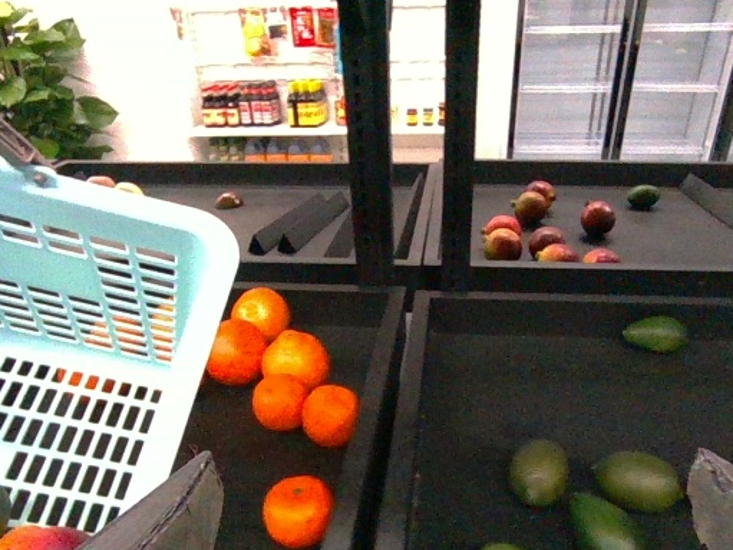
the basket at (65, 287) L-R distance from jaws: left: 25.5 centimetres
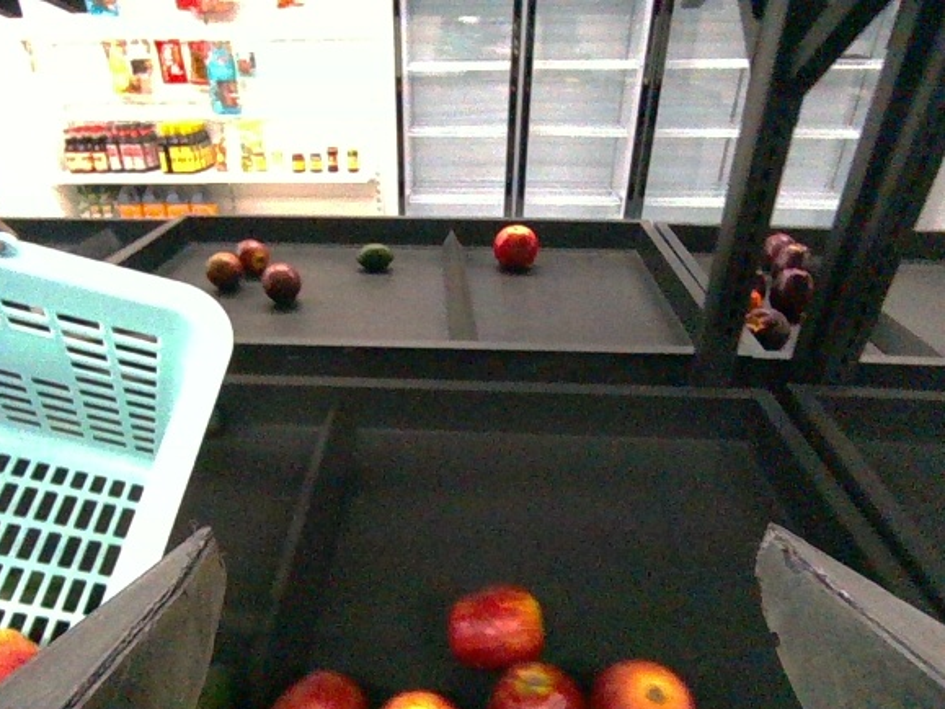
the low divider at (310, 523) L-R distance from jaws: left: 9.9 centimetres
